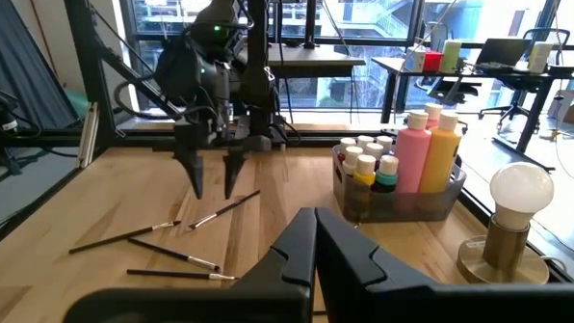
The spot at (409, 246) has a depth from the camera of 449 mm.
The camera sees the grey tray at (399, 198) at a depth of 477 mm.
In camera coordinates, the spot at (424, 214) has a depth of 495 mm.
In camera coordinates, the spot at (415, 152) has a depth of 475 mm.
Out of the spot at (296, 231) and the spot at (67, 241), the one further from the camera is the spot at (67, 241).
